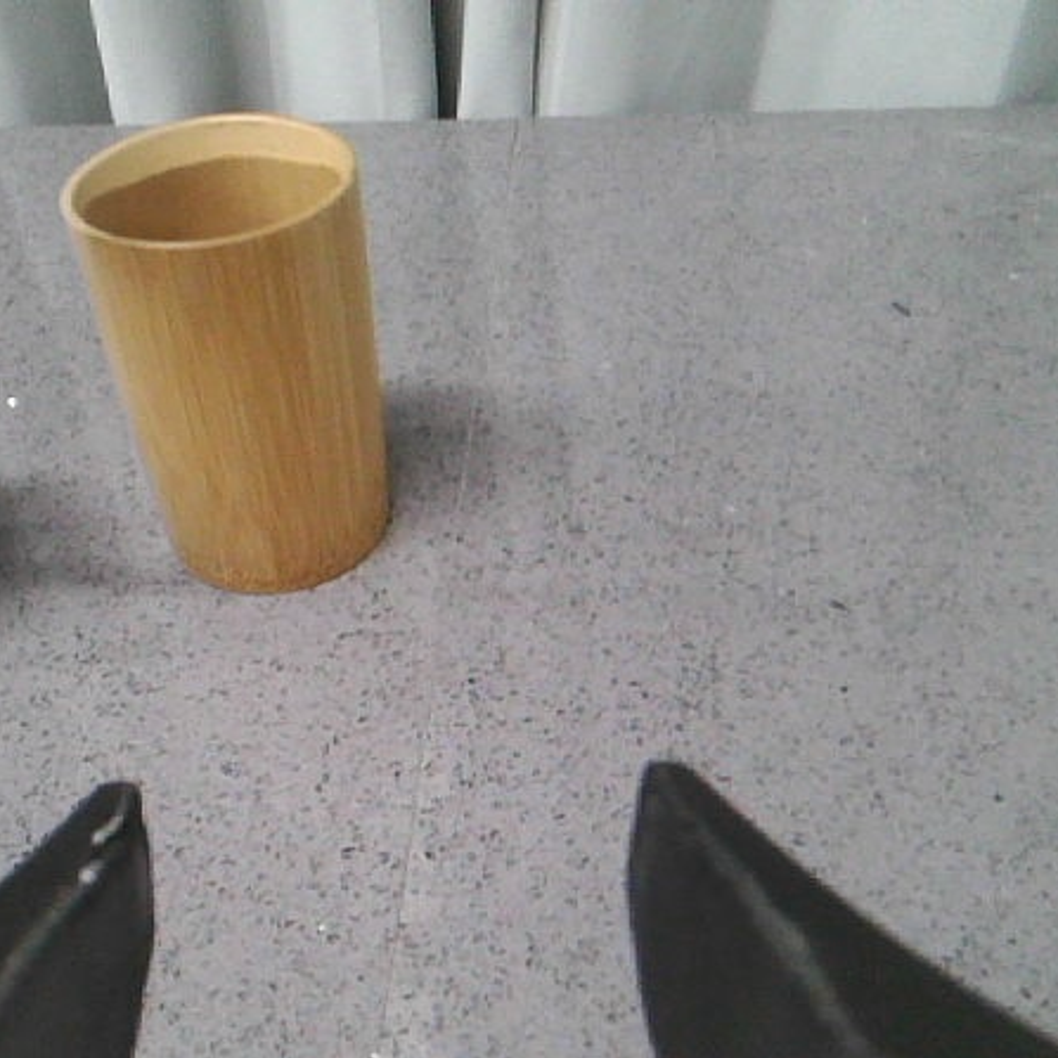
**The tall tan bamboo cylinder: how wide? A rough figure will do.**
~8 centimetres

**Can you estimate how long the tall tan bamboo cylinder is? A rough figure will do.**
~15 centimetres

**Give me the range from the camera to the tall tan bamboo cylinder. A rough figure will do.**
~32 centimetres

